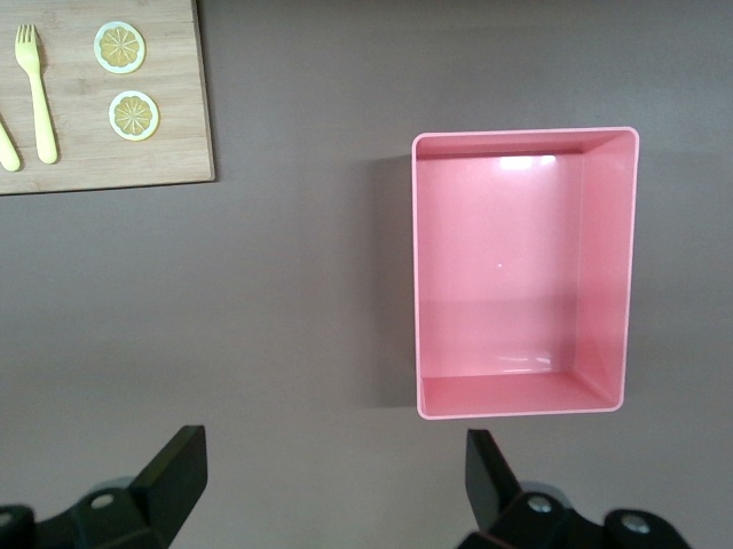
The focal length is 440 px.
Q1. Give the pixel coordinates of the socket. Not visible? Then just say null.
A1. null

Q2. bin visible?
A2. yep

